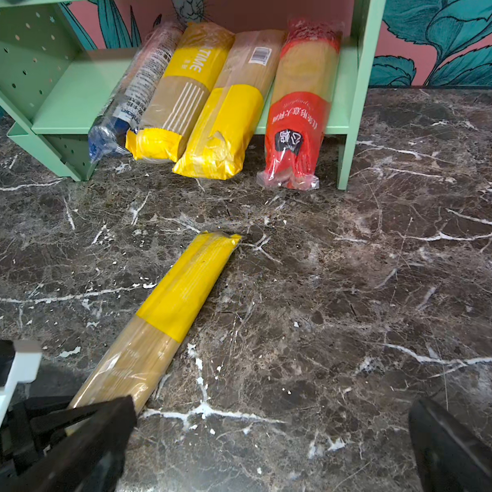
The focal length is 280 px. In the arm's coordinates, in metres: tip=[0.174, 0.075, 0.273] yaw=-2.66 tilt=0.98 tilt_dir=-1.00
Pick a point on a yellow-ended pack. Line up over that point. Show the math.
Yellow-ended pack: at (231, 113)
Spot straight below the gripper: (296, 416)
Error right in the image ≈ -0.056 m
Error up in the image ≈ 0.301 m
Image right, in the arm's axes = (cos(yaw), sin(yaw)) = (cos(-2.66), sin(-2.66)) = (-0.886, -0.463)
Image up, in the arm's axes = (-sin(yaw), cos(yaw)) = (0.463, -0.886)
Move = error right × image right + error up × image up = -0.056 × (-0.886, -0.463) + 0.301 × (0.463, -0.886) = (0.189, -0.241) m
Goal = tip + move = (0.174, 0.075) + (0.189, -0.241) = (0.363, -0.166) m
Length of the move = √(0.189² + (-0.241)²) = 0.306 m
Lined up before moving (within 0.02 m)? 0.306 ≥ 0.02, so no
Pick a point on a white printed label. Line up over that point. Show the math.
White printed label: at (261, 53)
Spot straight below the gripper: (296, 416)
Error right in the image ≈ -0.019 m
Error up in the image ≈ 0.419 m
Image right, in the arm's axes = (cos(yaw), sin(yaw)) = (cos(-2.66), sin(-2.66)) = (-0.886, -0.463)
Image up, in the arm's axes = (-sin(yaw), cos(yaw)) = (0.463, -0.886)
Move = error right × image right + error up × image up = -0.019 × (-0.886, -0.463) + 0.419 × (0.463, -0.886) = (0.211, -0.362) m
Goal = tip + move = (0.174, 0.075) + (0.211, -0.362) = (0.385, -0.287) m
Length of the move = √(0.211² + (-0.362)²) = 0.419 m
Lined up before moving (within 0.02 m)? 0.419 ≥ 0.02, so no
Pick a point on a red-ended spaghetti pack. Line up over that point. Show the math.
Red-ended spaghetti pack: at (304, 80)
Spot straight below the gripper: (296, 416)
Error right in the image ≈ 0.036 m
Error up in the image ≈ 0.336 m
Image right, in the arm's axes = (cos(yaw), sin(yaw)) = (cos(-2.66), sin(-2.66)) = (-0.886, -0.463)
Image up, in the arm's axes = (-sin(yaw), cos(yaw)) = (0.463, -0.886)
Move = error right × image right + error up × image up = 0.036 × (-0.886, -0.463) + 0.336 × (0.463, -0.886) = (0.124, -0.314) m
Goal = tip + move = (0.174, 0.075) + (0.124, -0.314) = (0.298, -0.239) m
Length of the move = √(0.124² + (-0.314)²) = 0.338 m
Lined up before moving (within 0.02 m)? 0.338 ≥ 0.02, so no
